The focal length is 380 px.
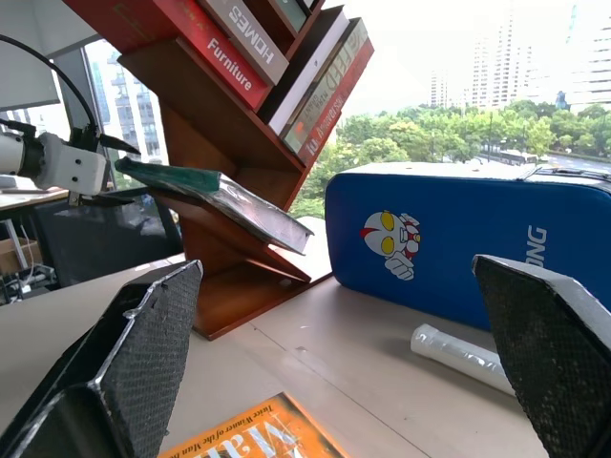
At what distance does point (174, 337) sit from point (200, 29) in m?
0.40

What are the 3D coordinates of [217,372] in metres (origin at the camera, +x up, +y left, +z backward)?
(-0.160, 0.095, -0.419)

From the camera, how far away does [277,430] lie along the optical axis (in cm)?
30.5

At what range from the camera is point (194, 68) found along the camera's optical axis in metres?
0.42

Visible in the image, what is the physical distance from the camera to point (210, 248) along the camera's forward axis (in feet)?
2.13

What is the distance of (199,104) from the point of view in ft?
1.67

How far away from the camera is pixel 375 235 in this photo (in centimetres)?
51.1

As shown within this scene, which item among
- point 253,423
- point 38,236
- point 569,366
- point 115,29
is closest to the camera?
point 569,366

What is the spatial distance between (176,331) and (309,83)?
0.51m

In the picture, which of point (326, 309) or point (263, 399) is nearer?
point (263, 399)

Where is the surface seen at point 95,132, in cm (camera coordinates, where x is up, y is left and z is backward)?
(11.3, 23.9, -43.4)

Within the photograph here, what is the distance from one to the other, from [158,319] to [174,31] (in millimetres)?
396

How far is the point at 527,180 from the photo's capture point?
379mm

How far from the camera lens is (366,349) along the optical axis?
432mm

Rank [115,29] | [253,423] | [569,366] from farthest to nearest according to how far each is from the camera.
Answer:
1. [115,29]
2. [253,423]
3. [569,366]

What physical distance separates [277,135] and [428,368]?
0.34m

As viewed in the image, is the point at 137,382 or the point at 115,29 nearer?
the point at 137,382

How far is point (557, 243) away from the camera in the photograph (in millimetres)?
364

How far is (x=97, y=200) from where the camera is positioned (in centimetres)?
46.7

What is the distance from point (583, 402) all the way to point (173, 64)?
1.564 ft

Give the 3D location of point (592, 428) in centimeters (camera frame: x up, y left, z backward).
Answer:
(-3.2, -4.7, -6.0)

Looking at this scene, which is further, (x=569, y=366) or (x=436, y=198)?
(x=436, y=198)

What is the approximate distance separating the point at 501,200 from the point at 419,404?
22.1 centimetres
